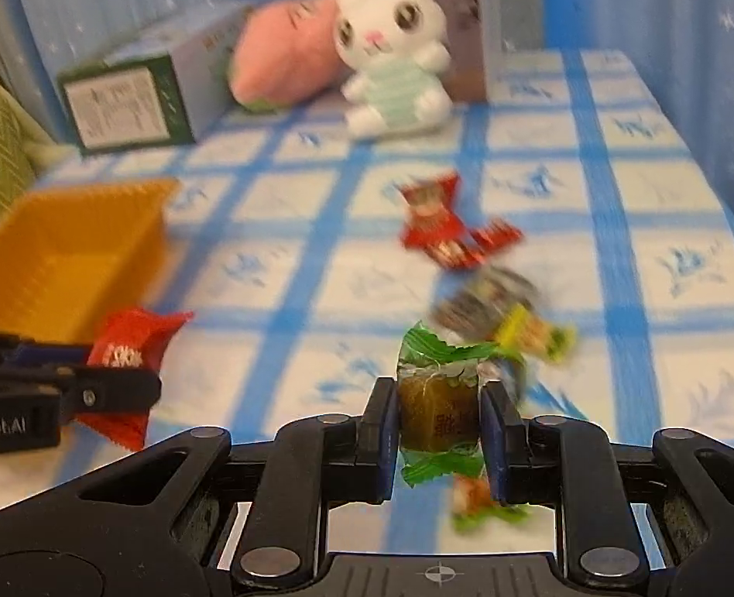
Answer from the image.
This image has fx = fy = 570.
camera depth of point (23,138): 138.2 centimetres
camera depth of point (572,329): 36.6 centimetres
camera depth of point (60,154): 131.0 centimetres
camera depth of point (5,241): 50.8 centimetres
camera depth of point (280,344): 41.5 centimetres
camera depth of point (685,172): 46.7 centimetres
